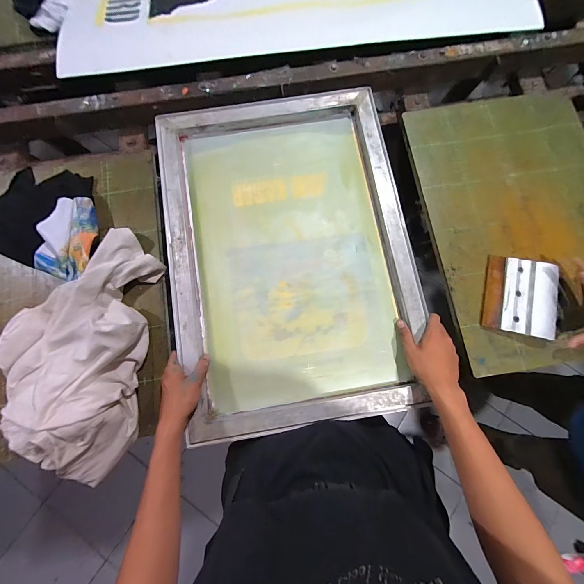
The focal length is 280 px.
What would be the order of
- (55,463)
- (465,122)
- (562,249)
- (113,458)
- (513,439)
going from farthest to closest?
1. (513,439)
2. (465,122)
3. (562,249)
4. (113,458)
5. (55,463)

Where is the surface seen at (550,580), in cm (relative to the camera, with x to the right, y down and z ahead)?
(26.8, 29.9, 28.7)

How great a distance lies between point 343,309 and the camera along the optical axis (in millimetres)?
554

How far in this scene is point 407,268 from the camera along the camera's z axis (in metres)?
0.538

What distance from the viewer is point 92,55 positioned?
0.606 m

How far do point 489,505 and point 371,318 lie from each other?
31.0 cm

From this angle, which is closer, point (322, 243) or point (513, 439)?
point (322, 243)

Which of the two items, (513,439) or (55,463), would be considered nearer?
(55,463)

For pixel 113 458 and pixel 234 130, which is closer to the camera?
pixel 113 458

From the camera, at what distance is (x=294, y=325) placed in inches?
21.59

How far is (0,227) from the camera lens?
574 millimetres

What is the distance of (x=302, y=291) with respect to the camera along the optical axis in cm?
55.7

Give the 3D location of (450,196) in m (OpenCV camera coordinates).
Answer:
(0.353, -0.212, 0.618)

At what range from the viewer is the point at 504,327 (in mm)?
529

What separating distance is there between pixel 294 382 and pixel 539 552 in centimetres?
36.6

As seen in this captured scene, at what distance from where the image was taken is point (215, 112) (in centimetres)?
60.9

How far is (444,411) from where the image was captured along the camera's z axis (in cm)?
42.8

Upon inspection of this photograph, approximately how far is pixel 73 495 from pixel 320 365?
65.53 inches

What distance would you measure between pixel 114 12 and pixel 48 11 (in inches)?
5.84

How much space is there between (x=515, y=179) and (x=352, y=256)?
41.8 centimetres

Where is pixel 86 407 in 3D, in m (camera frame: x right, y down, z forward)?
(-0.332, 0.186, 0.447)

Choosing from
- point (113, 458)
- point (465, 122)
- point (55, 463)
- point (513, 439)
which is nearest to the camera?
point (55, 463)

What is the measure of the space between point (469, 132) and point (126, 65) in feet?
2.623
